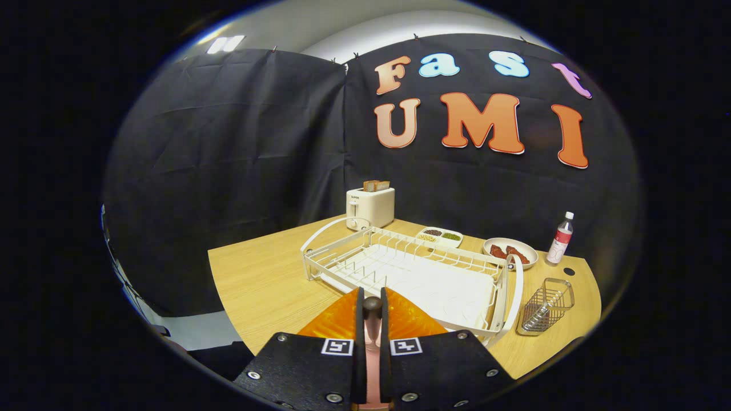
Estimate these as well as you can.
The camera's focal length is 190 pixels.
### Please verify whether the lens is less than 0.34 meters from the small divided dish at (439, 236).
no

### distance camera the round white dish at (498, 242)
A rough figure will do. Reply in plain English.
The round white dish at (498, 242) appears at a camera distance of 0.53 meters.

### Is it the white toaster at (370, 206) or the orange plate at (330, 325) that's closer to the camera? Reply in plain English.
Between the white toaster at (370, 206) and the orange plate at (330, 325), the one more in the foreground is the orange plate.

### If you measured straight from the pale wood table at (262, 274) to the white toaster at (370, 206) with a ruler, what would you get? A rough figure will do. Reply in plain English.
A straight line from the pale wood table at (262, 274) to the white toaster at (370, 206) would be 0.41 meters long.

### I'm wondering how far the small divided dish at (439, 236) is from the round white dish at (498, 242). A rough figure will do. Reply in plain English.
Between the round white dish at (498, 242) and the small divided dish at (439, 236), the distance is 0.22 meters.

